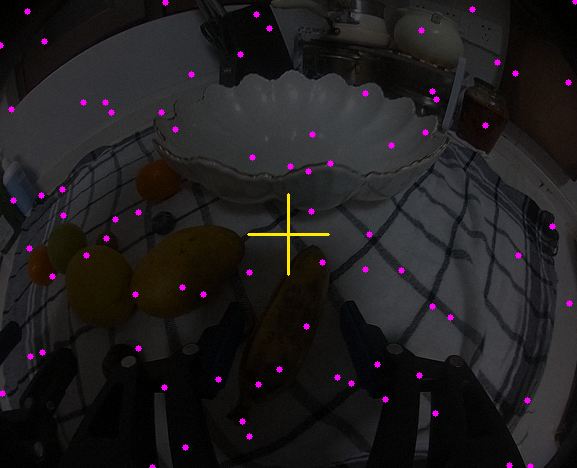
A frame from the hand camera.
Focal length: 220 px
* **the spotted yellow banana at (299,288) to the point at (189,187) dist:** 163 mm
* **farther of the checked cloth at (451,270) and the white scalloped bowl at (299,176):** the checked cloth
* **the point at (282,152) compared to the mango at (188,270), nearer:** the mango at (188,270)
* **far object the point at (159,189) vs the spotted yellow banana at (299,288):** the point at (159,189)
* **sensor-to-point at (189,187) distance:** 202 mm
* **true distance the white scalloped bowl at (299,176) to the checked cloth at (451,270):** 139 mm
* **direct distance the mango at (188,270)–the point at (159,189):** 109 mm
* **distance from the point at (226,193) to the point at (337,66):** 458 mm
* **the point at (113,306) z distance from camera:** 97 mm
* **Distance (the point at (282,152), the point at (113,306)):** 214 mm
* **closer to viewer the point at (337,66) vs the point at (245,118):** the point at (245,118)
